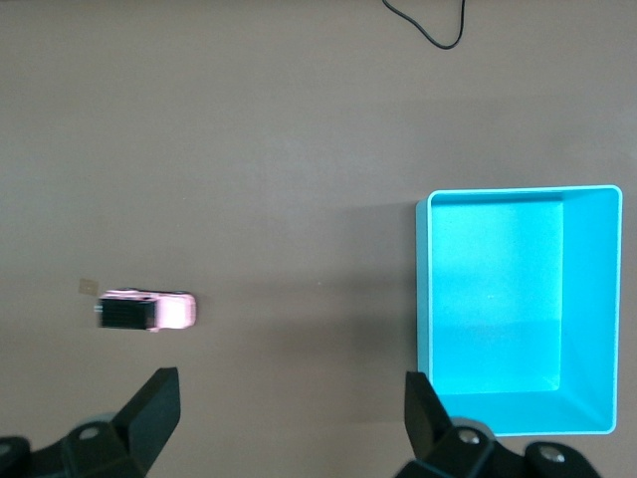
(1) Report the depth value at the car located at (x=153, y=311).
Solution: 532 millimeters
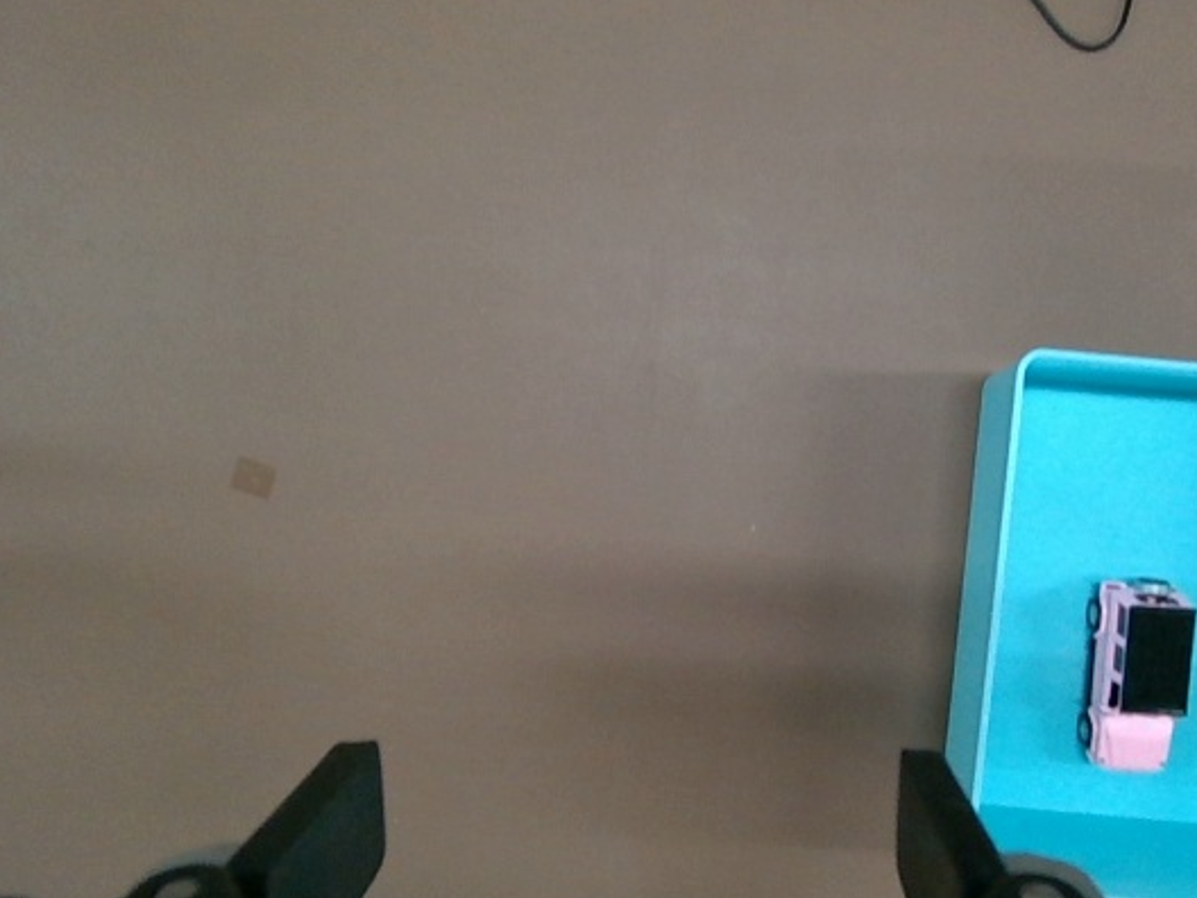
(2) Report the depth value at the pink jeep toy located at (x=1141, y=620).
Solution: 552 millimeters
